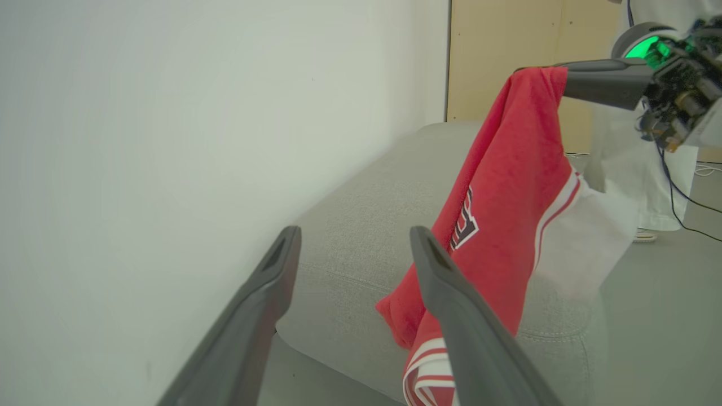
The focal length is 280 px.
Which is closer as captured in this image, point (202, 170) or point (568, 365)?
point (568, 365)

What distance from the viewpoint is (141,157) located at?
15.36 inches

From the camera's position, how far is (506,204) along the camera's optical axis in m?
0.197

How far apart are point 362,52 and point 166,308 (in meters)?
0.784

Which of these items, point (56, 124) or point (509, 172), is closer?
point (509, 172)

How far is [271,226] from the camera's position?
628mm

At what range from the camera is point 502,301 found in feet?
0.650

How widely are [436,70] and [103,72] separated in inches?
54.07

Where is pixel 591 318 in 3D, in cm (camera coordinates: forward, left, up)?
(31.1, -27.3, -14.5)

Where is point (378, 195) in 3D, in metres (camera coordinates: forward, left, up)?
(0.569, -0.039, 0.000)

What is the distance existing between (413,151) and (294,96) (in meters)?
0.385

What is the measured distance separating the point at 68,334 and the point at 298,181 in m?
0.469

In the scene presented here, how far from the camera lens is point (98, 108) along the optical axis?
33.7 centimetres

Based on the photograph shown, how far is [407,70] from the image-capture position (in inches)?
43.55

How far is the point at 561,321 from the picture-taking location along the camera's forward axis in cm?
30.4

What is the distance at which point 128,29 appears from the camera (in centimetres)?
34.3

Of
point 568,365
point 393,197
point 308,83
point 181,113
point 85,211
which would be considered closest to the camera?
point 568,365

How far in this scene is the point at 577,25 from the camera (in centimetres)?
106.2

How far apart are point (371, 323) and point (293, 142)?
1.427 ft

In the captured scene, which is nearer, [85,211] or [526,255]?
[526,255]

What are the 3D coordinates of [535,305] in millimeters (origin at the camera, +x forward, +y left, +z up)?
(317, -206, -130)

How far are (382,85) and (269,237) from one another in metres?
0.637

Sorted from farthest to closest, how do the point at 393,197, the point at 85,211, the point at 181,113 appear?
the point at 393,197
the point at 181,113
the point at 85,211
